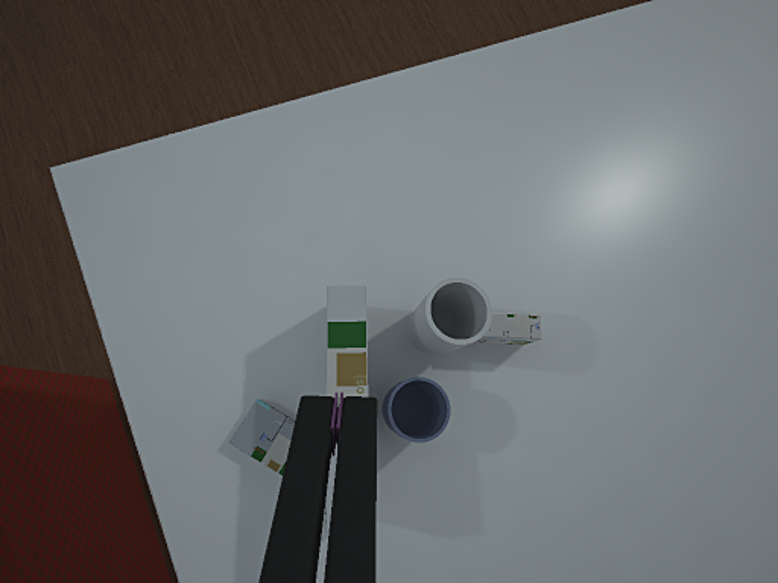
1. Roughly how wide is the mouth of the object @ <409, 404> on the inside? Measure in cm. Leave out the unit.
4.2
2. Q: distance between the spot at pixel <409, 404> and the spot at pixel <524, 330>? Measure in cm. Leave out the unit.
11.5
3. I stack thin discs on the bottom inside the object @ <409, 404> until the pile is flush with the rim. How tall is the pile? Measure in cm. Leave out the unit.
4.1
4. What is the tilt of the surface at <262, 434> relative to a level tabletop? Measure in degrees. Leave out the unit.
0
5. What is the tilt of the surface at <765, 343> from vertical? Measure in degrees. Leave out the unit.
90
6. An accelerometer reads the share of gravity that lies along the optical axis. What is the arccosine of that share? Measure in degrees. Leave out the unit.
16
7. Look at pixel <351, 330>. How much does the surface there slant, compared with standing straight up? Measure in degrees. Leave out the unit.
90
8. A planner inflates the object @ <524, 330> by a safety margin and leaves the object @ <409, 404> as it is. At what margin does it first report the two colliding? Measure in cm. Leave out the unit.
5.5
